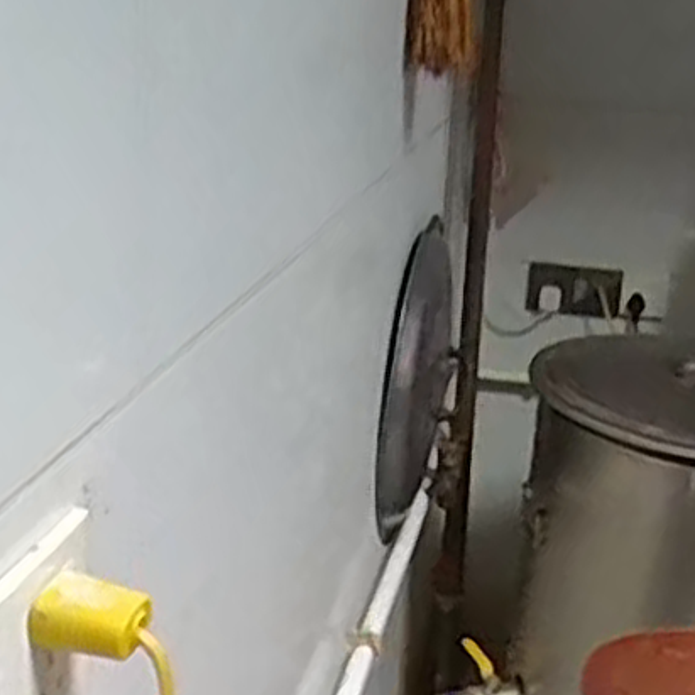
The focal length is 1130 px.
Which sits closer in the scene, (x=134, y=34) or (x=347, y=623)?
(x=134, y=34)

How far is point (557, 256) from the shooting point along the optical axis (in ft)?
7.313

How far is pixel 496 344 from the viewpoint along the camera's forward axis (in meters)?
2.223

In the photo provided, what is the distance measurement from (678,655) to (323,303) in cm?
70.3

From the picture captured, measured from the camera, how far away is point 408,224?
1.456 meters

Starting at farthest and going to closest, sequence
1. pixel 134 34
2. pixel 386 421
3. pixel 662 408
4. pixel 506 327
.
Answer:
pixel 506 327 → pixel 662 408 → pixel 386 421 → pixel 134 34

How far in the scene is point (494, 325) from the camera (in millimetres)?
2241

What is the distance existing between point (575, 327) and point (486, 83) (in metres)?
0.594

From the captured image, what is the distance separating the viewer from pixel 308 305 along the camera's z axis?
105.1 cm

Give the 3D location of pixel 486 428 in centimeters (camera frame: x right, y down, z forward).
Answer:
(27.3, 16.0, 222.2)

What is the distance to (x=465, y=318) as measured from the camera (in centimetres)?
179.0

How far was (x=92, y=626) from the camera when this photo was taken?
0.445 metres

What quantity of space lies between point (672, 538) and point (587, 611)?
6.56 inches

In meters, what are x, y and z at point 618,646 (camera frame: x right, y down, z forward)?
(0.349, 0.386, 1.456)

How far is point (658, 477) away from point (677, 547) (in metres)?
0.106

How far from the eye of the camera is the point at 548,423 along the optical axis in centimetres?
156.5

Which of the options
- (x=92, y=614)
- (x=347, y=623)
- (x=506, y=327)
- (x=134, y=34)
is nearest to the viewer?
(x=92, y=614)

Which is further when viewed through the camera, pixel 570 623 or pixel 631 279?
pixel 631 279

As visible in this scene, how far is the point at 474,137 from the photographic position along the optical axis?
177.8 centimetres

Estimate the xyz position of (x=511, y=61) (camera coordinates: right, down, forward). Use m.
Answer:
(0.294, -0.512, 2.012)

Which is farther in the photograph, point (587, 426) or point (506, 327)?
point (506, 327)

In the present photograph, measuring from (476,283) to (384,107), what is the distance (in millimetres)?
618

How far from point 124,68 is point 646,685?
101.0cm
